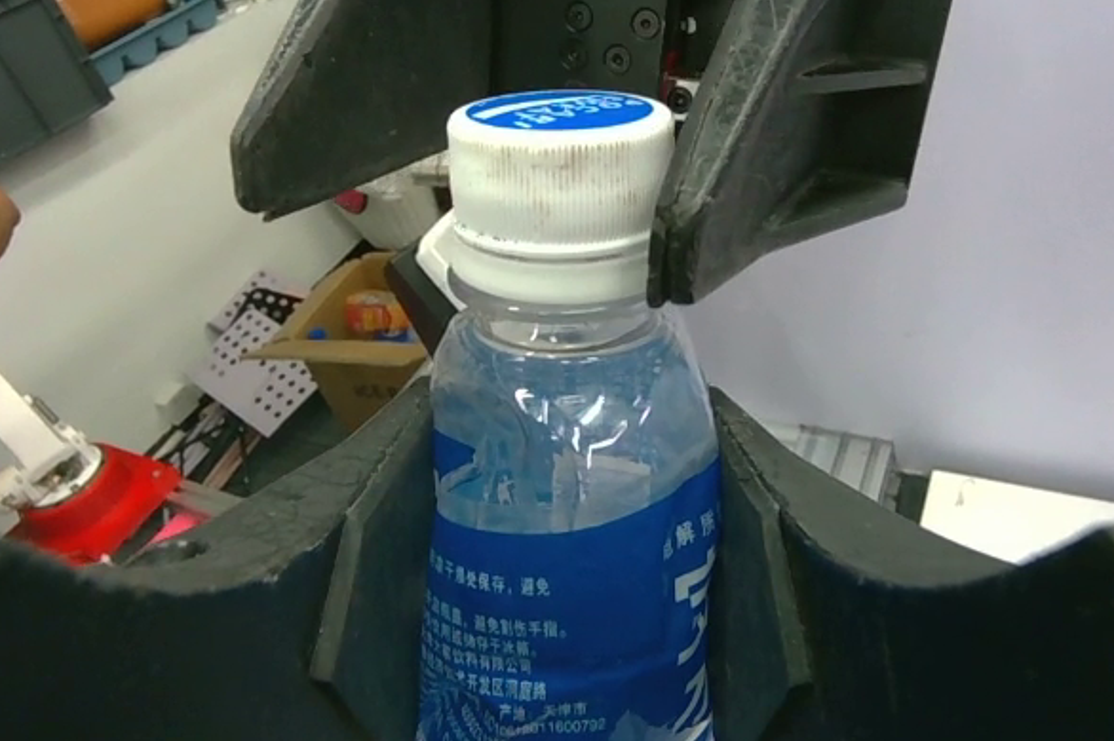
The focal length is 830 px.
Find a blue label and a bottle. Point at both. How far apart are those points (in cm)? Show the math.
Blue label: at (554, 111), depth ≈ 10.4 cm
Bottle: at (576, 449), depth ≈ 10.1 cm
Offset across the image ≈ 4.2 cm
Depth offset = 10.4 - 10.1 = 0.3 cm
Total distance = √(offset across the image² + depth offset²) = √(4.2² + 0.3²) = 4.2 cm
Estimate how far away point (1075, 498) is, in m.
0.709
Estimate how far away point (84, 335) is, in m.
2.164
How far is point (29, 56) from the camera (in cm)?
194.1
